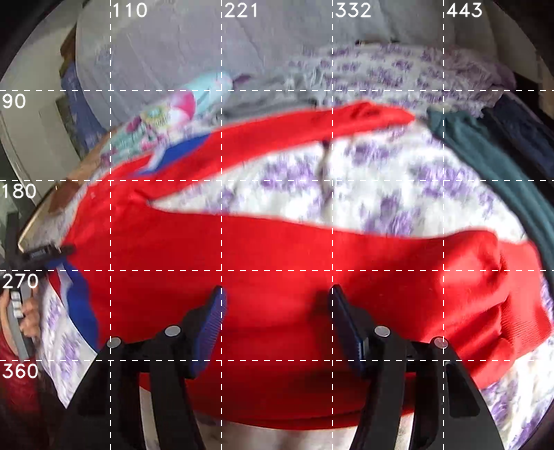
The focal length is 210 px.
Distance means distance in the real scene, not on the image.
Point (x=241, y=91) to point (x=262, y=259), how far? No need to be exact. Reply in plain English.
approx 0.46 metres
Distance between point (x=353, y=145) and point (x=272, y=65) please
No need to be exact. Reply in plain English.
It comes to 0.61 metres.
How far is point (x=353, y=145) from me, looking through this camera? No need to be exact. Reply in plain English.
Roughly 0.23 metres from the viewpoint.
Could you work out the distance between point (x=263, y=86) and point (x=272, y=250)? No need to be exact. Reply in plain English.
Just about 0.41 metres.
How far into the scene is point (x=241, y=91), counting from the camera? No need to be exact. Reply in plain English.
0.42 metres, roughly.
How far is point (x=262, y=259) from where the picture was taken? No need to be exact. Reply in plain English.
Somewhere near 0.14 metres.
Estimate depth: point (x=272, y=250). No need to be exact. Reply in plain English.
It's roughly 0.14 metres from the lens.
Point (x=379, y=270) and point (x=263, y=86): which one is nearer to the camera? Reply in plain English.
That's point (x=379, y=270).
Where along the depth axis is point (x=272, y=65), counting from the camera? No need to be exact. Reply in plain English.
Maybe 0.58 metres.
